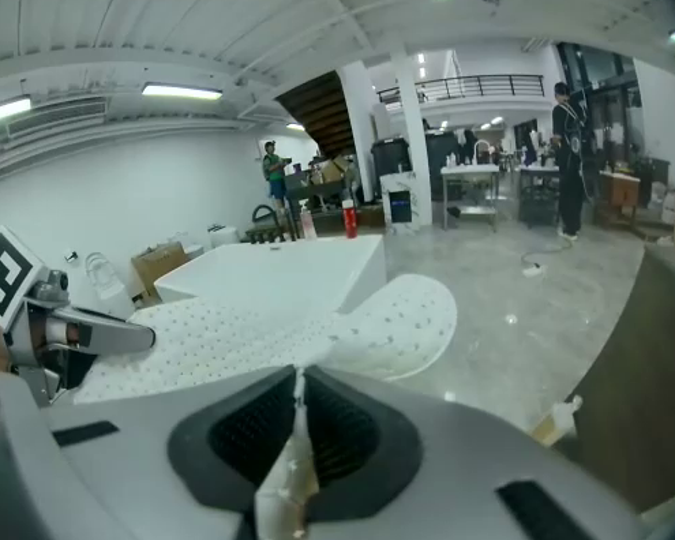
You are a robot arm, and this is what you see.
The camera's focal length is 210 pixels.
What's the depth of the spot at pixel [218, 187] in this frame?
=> 355 centimetres
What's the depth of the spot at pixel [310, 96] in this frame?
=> 322 centimetres
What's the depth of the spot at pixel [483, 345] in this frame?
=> 100 centimetres
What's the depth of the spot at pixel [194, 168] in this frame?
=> 302 centimetres
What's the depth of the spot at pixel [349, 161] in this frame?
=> 381 centimetres
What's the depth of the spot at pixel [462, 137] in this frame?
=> 327 centimetres
